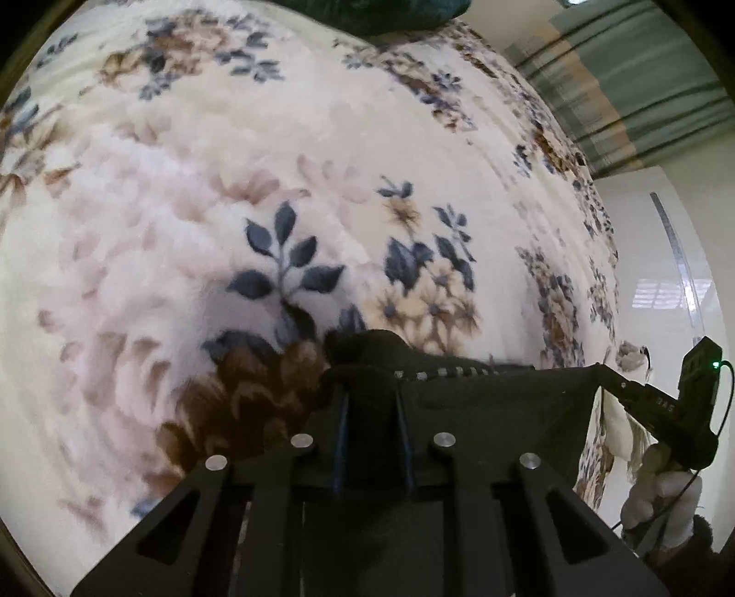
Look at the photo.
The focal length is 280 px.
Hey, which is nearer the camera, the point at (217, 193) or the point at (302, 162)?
point at (217, 193)
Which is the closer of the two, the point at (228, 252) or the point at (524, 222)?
point at (228, 252)
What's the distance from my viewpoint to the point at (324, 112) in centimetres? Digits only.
18.9
